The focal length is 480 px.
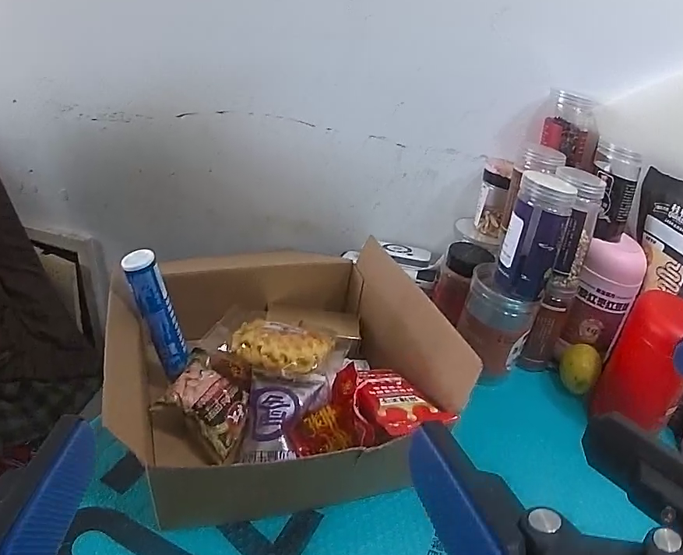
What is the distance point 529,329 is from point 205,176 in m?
0.538

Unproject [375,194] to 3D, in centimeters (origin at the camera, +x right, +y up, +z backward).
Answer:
(5.1, 11.9, -68.2)

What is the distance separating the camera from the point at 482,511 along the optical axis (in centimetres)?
8.0

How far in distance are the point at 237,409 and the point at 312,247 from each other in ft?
1.315

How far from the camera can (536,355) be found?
0.534 m

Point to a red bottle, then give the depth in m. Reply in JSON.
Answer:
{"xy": [646, 357], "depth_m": 0.402}

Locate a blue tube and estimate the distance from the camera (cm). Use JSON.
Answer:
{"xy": [156, 310], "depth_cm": 37.6}

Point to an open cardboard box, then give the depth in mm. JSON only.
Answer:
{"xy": [272, 478], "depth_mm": 298}

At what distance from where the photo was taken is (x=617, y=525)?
1.160 feet

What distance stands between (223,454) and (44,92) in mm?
793

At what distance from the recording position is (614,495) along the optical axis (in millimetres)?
386

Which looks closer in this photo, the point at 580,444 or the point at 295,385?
the point at 295,385

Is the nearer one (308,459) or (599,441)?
(599,441)

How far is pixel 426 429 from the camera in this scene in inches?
4.36

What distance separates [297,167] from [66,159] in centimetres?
48.2

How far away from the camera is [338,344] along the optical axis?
478 millimetres

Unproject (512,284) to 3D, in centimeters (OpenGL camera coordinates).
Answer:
(17.2, -0.6, -45.7)

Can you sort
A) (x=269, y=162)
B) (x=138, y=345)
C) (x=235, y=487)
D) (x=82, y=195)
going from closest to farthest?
(x=235, y=487)
(x=138, y=345)
(x=269, y=162)
(x=82, y=195)

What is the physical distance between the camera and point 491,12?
0.521m

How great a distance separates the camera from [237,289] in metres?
0.493
